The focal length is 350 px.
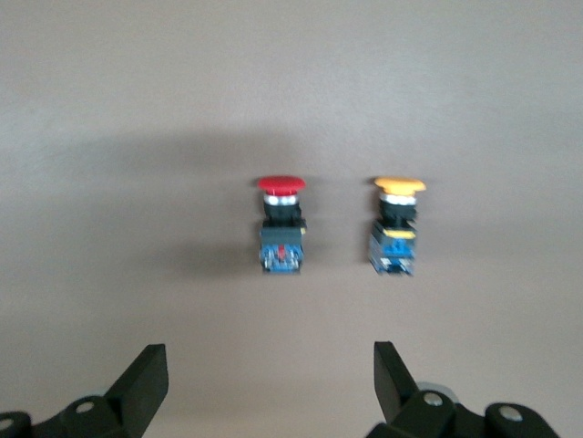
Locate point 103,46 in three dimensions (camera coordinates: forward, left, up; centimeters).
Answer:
(27.6, 15.0, 13.7)

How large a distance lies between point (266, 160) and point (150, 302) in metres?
0.172

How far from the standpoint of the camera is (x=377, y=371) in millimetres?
143

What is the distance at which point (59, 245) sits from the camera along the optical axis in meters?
0.315

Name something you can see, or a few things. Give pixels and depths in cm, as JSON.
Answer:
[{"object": "red-capped button", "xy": [281, 224], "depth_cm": 29.0}]

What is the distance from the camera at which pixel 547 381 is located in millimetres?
356

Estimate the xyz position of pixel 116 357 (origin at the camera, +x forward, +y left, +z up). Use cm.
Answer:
(34.3, 17.4, -13.4)

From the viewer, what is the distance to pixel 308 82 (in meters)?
0.284

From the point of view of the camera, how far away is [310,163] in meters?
0.300

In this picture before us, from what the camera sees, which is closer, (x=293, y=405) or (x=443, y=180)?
(x=443, y=180)

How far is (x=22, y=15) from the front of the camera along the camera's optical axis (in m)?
0.270

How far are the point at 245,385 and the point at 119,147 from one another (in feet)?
0.832

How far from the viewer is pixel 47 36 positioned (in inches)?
10.77

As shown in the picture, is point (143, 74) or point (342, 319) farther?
point (342, 319)

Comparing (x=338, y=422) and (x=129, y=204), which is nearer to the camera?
(x=129, y=204)

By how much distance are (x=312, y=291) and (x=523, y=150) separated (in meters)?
0.221

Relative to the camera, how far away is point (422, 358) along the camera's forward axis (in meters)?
0.347

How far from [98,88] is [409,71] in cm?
25.2
